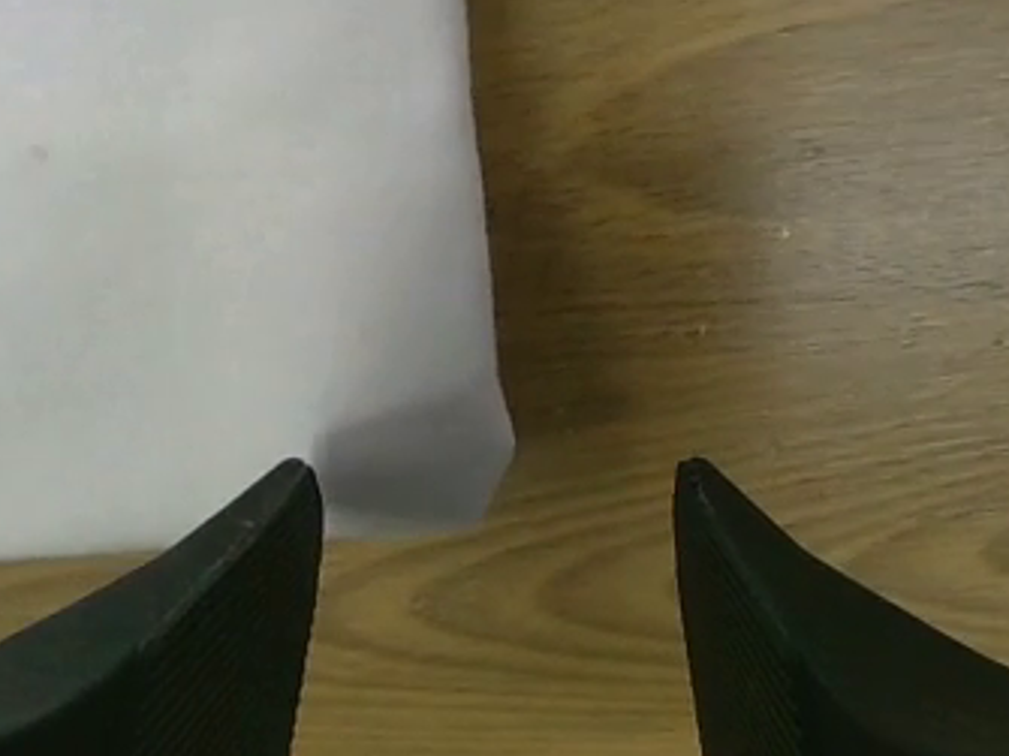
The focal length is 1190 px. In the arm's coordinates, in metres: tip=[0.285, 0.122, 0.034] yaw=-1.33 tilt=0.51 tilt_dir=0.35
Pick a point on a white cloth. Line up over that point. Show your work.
White cloth: at (25, 197)
Going straight down, the gripper lands at: (497, 449)
Error right in the picture ~ -0.058 m
Error up in the picture ~ 0.036 m
Picture right, in the arm's axes = (cos(yaw), sin(yaw)) = (cos(-1.33), sin(-1.33)) = (0.238, -0.971)
Picture up, in the arm's axes = (-sin(yaw), cos(yaw)) = (0.971, 0.238)
Move = error right * picture right + error up * picture up = -0.058 * (0.238, -0.971) + 0.036 * (0.971, 0.238) = (0.021, 0.065) m
Goal = tip + move = (0.285, 0.122) + (0.021, 0.065) = (0.306, 0.187) m
Distance to move = sqrt(0.021**2 + 0.065**2) = 0.068 m
Already lined up (within 0.02 m)? 0.068 >= 0.02, so no
